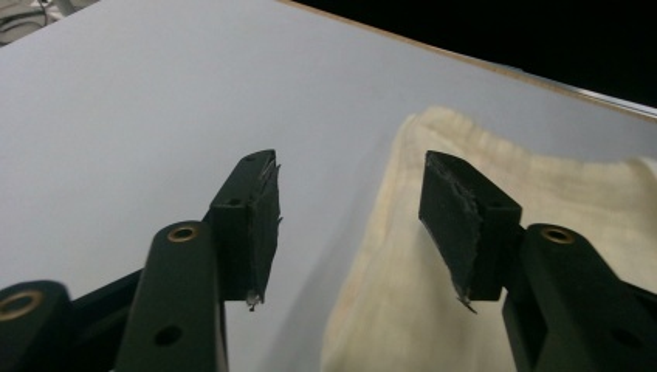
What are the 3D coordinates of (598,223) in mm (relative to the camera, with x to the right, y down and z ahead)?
(134, 19, 165)

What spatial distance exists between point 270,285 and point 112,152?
0.408 feet

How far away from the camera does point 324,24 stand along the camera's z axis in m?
0.281

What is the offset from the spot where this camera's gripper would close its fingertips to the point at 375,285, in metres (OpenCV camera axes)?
(0.017, 0.050, 0.044)

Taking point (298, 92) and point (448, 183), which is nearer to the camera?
point (448, 183)

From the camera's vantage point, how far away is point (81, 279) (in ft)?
0.487

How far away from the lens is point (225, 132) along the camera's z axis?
0.668 feet

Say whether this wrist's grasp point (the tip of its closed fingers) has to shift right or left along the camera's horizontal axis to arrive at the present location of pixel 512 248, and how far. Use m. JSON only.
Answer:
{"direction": "right", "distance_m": 0.037}

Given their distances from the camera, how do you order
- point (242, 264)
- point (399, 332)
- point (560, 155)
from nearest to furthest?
point (242, 264)
point (399, 332)
point (560, 155)

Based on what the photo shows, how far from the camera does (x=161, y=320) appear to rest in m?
0.053

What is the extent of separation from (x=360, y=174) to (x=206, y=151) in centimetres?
8.9

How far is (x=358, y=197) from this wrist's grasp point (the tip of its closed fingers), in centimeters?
7.3

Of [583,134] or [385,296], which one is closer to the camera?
[385,296]

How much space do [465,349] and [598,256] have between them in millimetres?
89

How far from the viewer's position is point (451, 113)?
212 mm

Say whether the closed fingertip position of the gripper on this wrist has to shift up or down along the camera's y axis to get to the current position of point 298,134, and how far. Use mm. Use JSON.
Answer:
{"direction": "up", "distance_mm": 27}

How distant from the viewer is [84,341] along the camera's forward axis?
0.200ft

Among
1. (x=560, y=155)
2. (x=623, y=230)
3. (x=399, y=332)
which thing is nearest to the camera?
(x=399, y=332)

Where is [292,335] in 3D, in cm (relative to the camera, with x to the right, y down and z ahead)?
(-1.5, 6.1, 13.8)

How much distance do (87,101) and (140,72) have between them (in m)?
0.040

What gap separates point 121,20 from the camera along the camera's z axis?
0.273m

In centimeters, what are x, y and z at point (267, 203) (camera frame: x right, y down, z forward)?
(-1.7, 0.5, 9.4)

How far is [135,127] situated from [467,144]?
7.86 inches

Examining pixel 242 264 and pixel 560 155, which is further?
pixel 560 155

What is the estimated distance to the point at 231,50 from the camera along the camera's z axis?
254 mm

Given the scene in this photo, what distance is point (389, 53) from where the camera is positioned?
25.8 centimetres

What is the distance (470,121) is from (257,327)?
0.559ft
